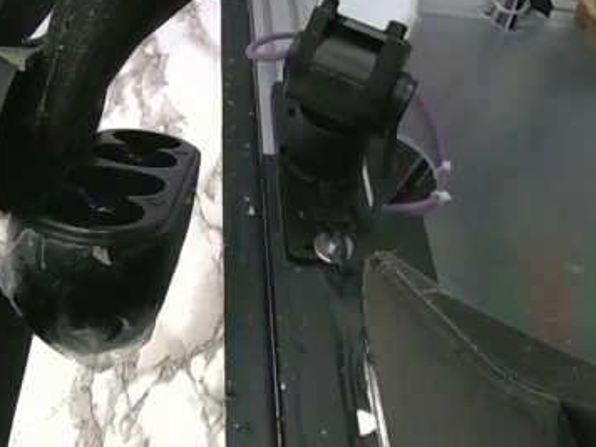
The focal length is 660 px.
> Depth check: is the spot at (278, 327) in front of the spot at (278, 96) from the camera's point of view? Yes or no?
Yes
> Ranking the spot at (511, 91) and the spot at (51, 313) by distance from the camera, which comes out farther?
The spot at (511, 91)
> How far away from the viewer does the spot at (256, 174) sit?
Approx. 0.540 meters
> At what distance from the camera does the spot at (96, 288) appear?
Approx. 0.089 meters
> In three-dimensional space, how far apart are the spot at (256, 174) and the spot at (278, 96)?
Approx. 0.096 meters
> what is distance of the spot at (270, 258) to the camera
Approx. 0.484 meters
